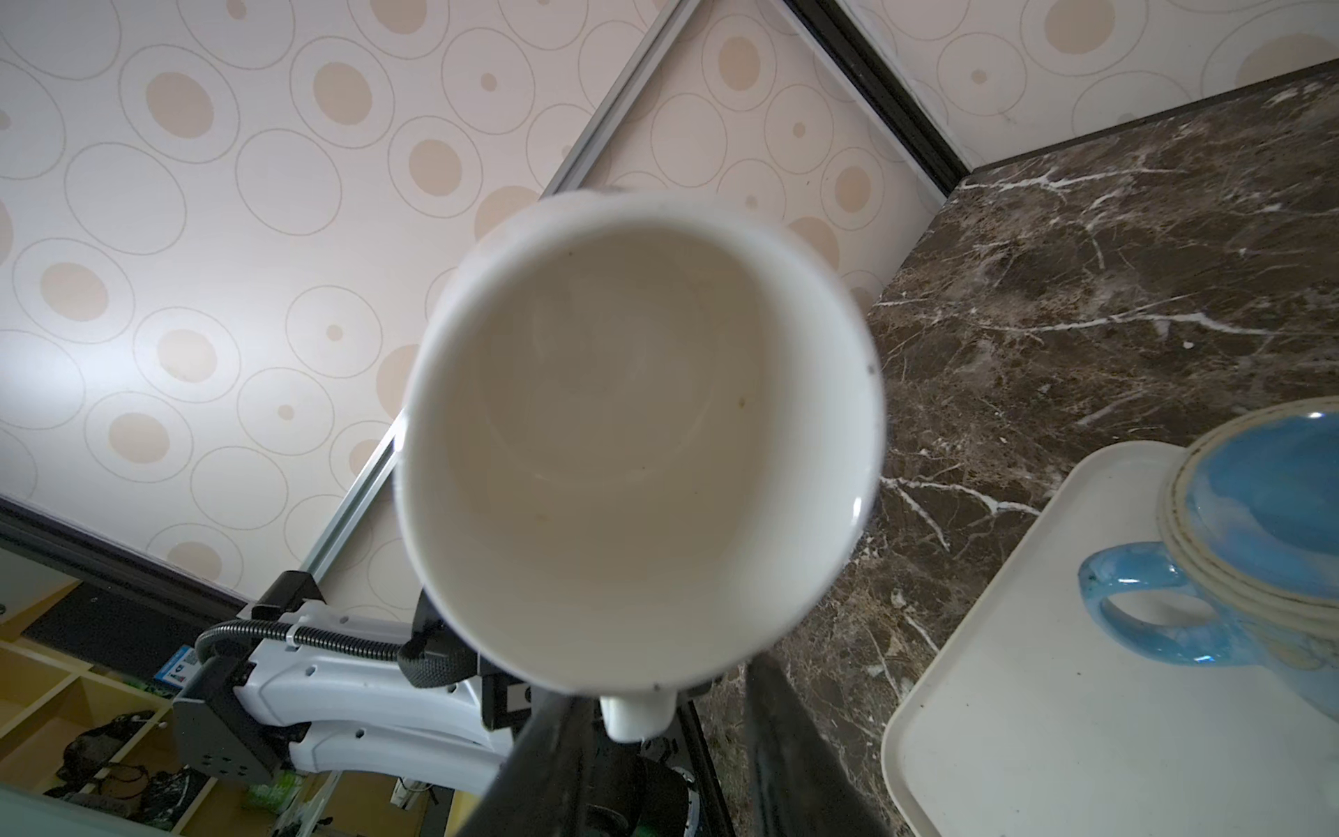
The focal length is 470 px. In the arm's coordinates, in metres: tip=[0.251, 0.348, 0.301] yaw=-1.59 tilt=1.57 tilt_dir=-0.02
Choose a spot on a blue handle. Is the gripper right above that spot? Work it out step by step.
Blue handle: pixel (1127, 568)
Going straight down, the gripper lands at: (663, 681)
Gap right in the picture ≈ 0.083 m
Gap up in the picture ≈ 0.088 m
Picture right, in the arm's axes = (cos(yaw), sin(yaw)) = (cos(-1.59), sin(-1.59)) = (-0.019, -1.000)
Picture up, in the arm's axes = (-sin(yaw), cos(yaw)) = (1.000, -0.019)
Move = gap right × picture right + gap up × picture up = 0.083 × (-0.019, -1.000) + 0.088 × (1.000, -0.019) = (0.086, -0.085) m
Goal = tip + move = (0.251, 0.348) + (0.086, -0.085) = (0.337, 0.263) m
Distance to move = √(0.086² + (-0.085)²) = 0.121 m
Lined up (within 0.02 m)? 0.121 ≥ 0.02, so no
